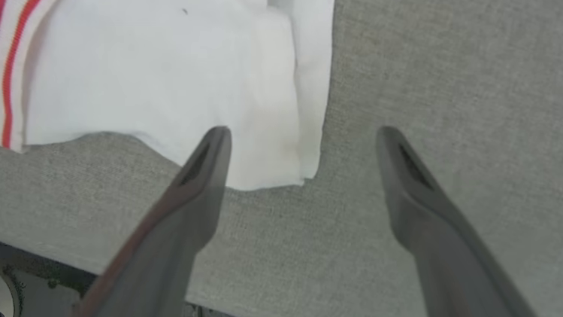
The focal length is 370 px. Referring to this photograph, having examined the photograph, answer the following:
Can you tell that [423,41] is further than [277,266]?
No

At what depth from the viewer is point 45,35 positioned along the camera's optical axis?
0.475ft

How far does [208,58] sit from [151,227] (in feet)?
0.292

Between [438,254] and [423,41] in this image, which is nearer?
[438,254]

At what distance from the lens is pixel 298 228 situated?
16.9 centimetres

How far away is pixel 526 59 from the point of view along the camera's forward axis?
5.86 inches

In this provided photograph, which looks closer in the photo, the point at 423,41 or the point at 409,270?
the point at 423,41

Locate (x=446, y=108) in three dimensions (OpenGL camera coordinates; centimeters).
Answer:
(7.0, 2.1, -15.1)

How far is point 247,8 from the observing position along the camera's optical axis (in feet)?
0.453

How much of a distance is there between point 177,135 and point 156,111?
0.013m

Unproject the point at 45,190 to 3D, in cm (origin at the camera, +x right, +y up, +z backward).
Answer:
(-10.0, -1.3, -16.1)

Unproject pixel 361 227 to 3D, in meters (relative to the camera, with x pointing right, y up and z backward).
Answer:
(0.036, -0.031, -0.168)

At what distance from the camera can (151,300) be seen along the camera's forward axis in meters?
0.066

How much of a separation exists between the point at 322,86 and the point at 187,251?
92 millimetres

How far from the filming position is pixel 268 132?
15.2 cm

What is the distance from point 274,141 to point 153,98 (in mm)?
52

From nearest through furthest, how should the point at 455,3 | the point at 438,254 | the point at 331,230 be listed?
the point at 438,254 → the point at 455,3 → the point at 331,230

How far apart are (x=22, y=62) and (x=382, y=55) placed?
146 millimetres

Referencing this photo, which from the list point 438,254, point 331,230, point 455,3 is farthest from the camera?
point 331,230

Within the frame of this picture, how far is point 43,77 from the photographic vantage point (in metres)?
0.148

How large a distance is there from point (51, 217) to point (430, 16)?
18.2 cm

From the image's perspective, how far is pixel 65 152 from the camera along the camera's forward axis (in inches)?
6.20

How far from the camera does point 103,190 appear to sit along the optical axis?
16.2 cm
